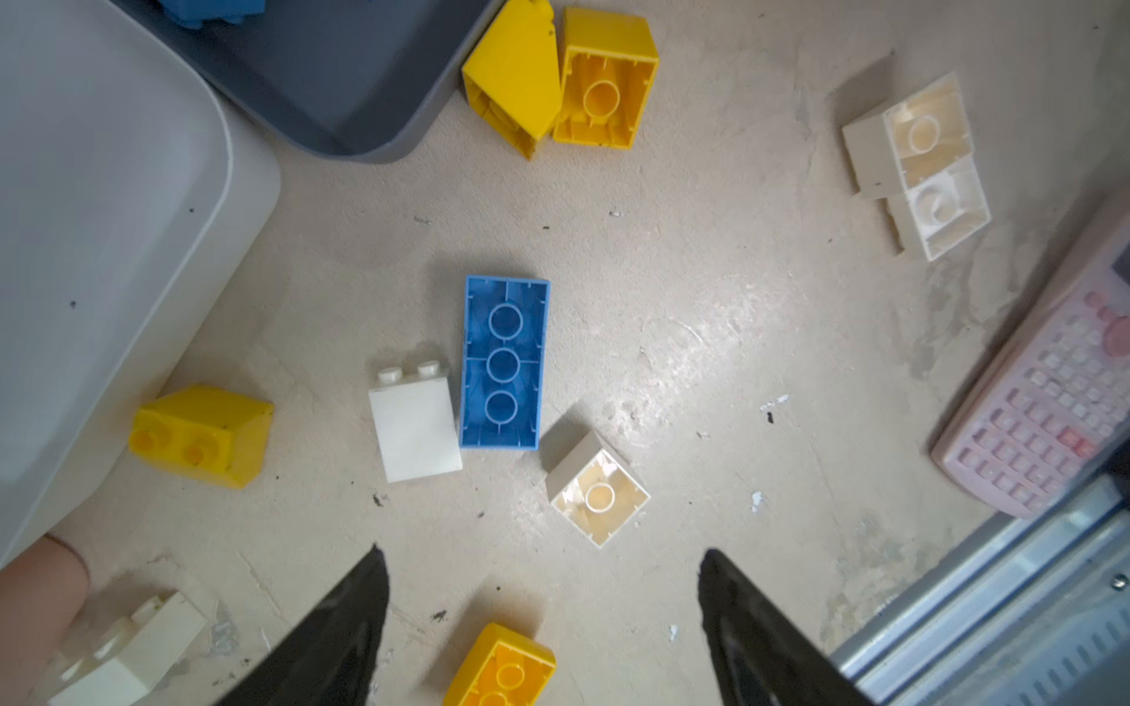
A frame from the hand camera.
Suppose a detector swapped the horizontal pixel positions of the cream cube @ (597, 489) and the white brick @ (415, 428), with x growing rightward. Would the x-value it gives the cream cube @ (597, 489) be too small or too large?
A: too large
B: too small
B
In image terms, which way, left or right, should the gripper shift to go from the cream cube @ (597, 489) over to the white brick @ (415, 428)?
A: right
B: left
B
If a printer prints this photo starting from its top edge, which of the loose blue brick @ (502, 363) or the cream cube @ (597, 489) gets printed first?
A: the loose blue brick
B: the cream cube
A
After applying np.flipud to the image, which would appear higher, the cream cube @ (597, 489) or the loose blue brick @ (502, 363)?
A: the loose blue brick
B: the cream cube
B
